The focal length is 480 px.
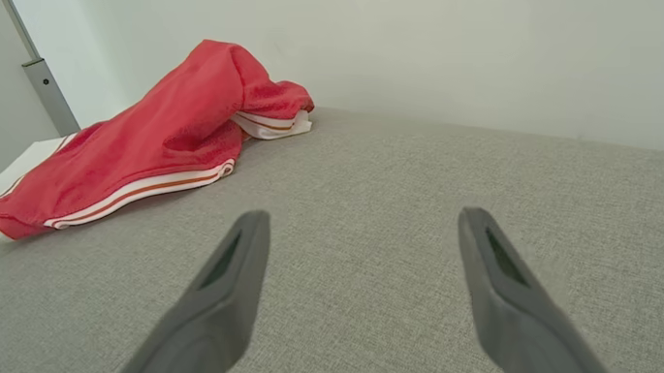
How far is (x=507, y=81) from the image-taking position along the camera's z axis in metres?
0.567

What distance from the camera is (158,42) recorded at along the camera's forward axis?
980 millimetres

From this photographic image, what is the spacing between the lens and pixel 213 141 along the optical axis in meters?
0.458

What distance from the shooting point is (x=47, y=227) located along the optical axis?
43.0cm

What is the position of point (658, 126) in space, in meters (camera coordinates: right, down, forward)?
(0.351, -0.066, 0.479)

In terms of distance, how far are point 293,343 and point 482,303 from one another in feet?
0.599

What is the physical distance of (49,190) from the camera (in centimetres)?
44.8

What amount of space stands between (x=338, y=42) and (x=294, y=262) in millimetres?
473

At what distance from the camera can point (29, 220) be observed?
426mm

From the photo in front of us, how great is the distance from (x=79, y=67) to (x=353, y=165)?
102.1 centimetres

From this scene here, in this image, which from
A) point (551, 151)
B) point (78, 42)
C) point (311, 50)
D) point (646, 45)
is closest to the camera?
point (551, 151)

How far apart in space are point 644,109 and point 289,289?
434 millimetres

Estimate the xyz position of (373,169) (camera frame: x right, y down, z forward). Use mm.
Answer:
(35, -15, 389)

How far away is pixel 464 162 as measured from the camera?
37.2 centimetres

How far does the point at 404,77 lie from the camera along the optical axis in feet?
2.151

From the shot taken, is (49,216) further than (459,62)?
No

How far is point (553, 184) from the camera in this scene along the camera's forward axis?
12.62 inches

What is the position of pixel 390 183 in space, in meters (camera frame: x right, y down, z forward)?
(0.045, -0.003, 0.363)

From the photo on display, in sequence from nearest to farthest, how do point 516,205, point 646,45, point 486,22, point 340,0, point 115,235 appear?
point 516,205 < point 115,235 < point 646,45 < point 486,22 < point 340,0

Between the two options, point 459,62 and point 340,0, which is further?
point 340,0

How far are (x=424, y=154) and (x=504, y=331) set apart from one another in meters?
0.321

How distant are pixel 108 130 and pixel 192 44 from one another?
0.466m
